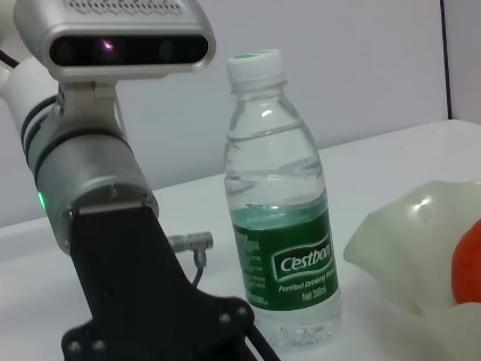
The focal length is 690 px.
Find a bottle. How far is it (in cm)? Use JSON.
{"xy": [274, 173], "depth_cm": 39.0}
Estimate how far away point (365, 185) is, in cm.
69.4
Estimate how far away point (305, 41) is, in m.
0.812
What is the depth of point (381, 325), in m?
0.433
